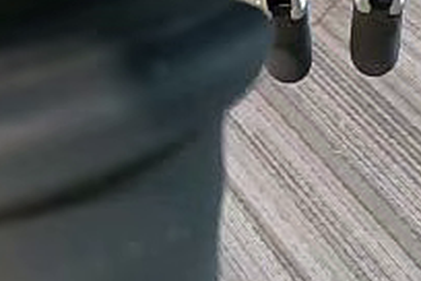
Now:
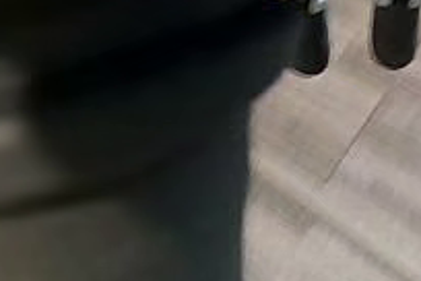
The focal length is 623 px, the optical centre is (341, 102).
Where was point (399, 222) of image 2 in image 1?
[269, 168]
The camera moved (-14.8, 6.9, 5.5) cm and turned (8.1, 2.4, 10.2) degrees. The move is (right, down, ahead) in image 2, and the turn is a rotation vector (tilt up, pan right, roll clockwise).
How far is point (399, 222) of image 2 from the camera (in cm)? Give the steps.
Match in image 1: (269, 168)
Lens distortion: small
With the camera's turn undone = (269, 168) rotated by (-8.1, -2.4, -10.2) degrees = (261, 274)
Parallax in x = 261 − 399 = -138 px
Pixels from centre = 261 − 341 = -80 px
Depth = (focal length × move right − pixels from centre × move ahead) / parallax = (623 × (-14.8) − (-80) × 5.5) / (-138) = (-9220.4 − (-440)) / (-138) = -8780.4 / (-138) = 63.6 cm
